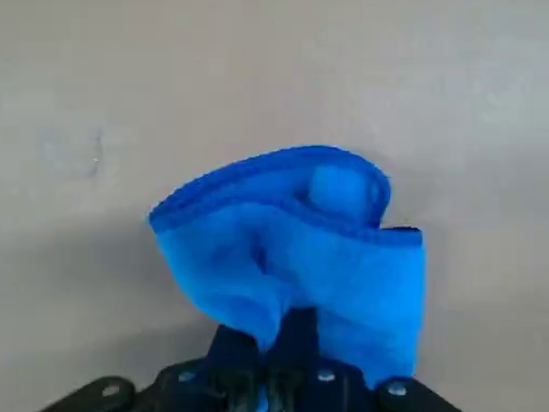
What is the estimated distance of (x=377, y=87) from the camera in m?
0.172

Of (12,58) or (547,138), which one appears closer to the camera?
(547,138)

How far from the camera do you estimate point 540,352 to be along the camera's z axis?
0.173 metres

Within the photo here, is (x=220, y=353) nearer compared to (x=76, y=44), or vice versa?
(x=220, y=353)

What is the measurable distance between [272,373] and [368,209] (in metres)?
0.071

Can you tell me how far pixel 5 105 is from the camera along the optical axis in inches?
7.42

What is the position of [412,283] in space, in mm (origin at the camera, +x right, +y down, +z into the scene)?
(48, 27, 143)

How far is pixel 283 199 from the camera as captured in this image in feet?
0.474

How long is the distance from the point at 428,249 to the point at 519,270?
4.0 centimetres

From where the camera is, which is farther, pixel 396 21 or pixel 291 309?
pixel 396 21

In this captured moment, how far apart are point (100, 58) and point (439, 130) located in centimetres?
14.9

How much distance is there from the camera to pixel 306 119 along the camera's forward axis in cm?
17.6

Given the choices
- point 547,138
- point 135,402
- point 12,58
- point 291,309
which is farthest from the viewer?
point 12,58

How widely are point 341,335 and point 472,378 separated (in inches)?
2.99

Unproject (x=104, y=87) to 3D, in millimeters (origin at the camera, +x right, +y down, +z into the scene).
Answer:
(-74, -52, 184)

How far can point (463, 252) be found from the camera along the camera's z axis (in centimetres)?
17.3

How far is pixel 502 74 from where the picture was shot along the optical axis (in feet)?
0.546

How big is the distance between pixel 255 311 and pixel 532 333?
0.126 m

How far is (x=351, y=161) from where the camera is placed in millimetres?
157

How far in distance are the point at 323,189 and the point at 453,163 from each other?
2.44 inches

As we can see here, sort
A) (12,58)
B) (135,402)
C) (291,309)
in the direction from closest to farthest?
1. (135,402)
2. (291,309)
3. (12,58)

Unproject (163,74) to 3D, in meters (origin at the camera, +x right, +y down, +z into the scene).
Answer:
(-0.048, -0.057, 0.181)

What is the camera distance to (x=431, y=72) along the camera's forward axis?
0.169m
